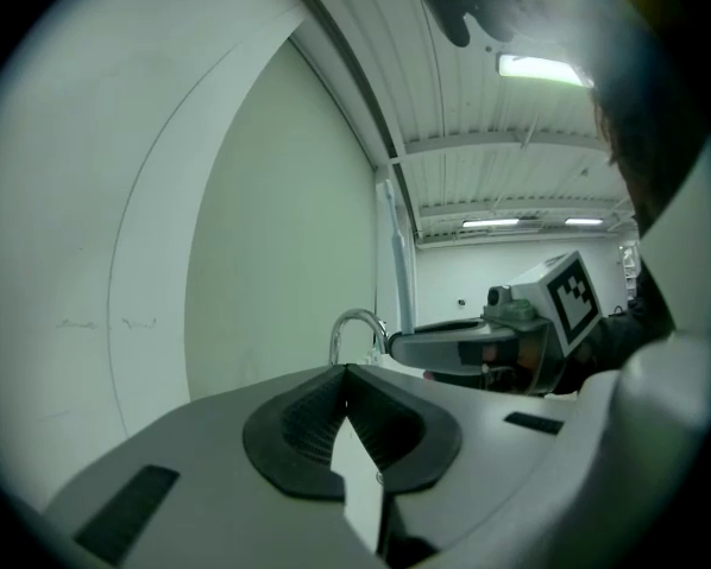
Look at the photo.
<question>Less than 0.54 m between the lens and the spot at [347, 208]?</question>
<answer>no</answer>
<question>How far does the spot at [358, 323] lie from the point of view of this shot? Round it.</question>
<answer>Close to 117 cm.</answer>
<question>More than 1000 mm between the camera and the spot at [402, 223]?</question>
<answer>yes</answer>
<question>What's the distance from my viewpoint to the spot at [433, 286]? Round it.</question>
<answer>411 cm or so.</answer>
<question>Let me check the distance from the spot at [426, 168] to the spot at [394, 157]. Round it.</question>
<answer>It's about 62 cm.</answer>
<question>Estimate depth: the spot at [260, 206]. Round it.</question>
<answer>Looks like 48 cm.</answer>
